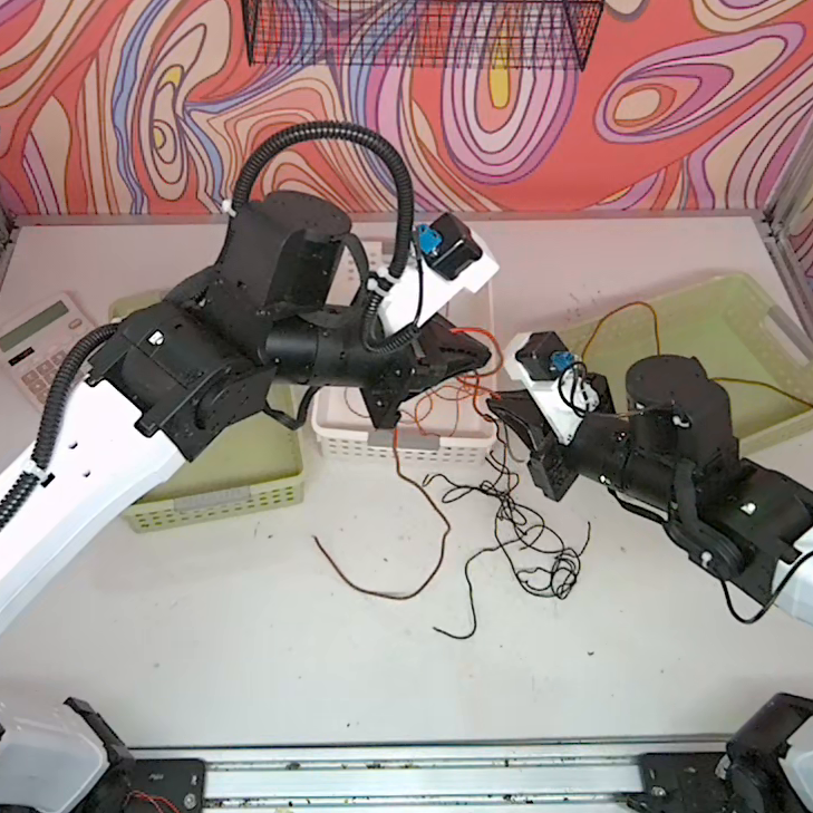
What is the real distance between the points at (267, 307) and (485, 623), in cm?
53.2
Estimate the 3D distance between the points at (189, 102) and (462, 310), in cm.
47.3
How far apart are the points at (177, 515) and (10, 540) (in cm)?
49.5
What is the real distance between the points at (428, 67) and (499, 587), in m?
0.668
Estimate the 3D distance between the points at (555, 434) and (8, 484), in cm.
42.5
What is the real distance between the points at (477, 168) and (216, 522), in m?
0.645
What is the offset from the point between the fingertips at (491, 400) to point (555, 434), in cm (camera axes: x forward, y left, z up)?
-9.8, -3.7, -1.5
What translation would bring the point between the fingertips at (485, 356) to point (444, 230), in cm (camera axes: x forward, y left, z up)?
-9.8, 4.2, 8.9
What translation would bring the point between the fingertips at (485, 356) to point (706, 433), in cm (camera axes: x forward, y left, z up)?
-5.2, -14.7, -5.0
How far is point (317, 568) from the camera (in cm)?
88.5
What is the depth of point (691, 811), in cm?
73.6
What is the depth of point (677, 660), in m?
0.834
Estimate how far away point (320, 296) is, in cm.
51.2
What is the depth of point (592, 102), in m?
1.150
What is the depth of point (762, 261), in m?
1.210
